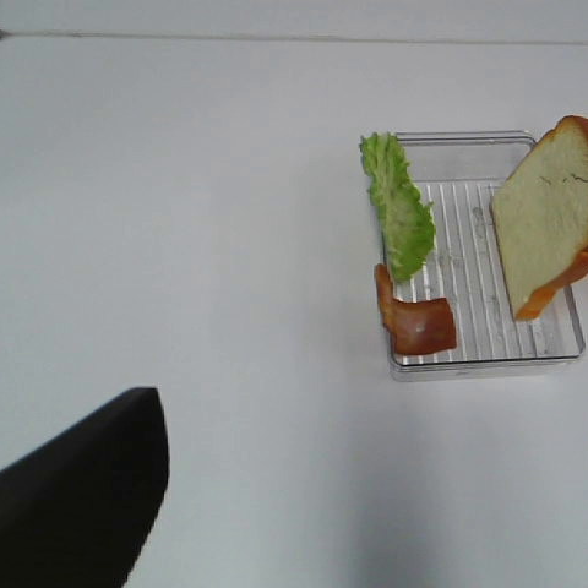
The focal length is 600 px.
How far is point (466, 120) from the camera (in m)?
0.559
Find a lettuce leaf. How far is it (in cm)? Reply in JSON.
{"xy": [404, 217], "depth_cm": 48.1}
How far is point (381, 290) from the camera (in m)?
0.462
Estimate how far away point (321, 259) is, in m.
0.478
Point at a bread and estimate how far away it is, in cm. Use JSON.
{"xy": [556, 208], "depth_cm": 40.9}
